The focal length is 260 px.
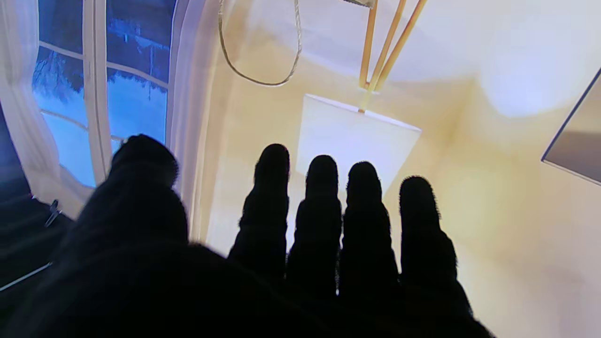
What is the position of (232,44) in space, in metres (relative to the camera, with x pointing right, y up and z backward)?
(-0.148, 0.253, -0.538)

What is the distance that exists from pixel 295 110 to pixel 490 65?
35.3 cm

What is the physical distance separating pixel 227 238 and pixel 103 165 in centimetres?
52.1

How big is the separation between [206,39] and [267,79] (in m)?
0.164

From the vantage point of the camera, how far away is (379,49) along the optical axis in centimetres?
46.6

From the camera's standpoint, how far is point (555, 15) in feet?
1.286

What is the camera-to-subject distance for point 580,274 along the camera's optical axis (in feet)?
1.405

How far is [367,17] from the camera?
0.461 metres

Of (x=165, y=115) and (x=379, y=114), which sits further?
(x=165, y=115)

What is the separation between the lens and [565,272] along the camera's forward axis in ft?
1.429

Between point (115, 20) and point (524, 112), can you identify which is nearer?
point (524, 112)

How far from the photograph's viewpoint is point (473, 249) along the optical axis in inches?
18.89

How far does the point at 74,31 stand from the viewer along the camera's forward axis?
0.713 meters

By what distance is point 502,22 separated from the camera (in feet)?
1.368

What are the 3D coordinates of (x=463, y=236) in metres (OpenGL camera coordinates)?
(0.303, -0.135, -0.481)

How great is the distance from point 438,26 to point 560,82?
21.7cm

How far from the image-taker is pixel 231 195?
2.190ft

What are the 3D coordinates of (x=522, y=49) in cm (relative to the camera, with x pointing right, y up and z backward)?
(36.2, 19.0, -41.5)

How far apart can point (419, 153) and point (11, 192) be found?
4461 millimetres

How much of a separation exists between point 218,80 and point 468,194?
0.557 m
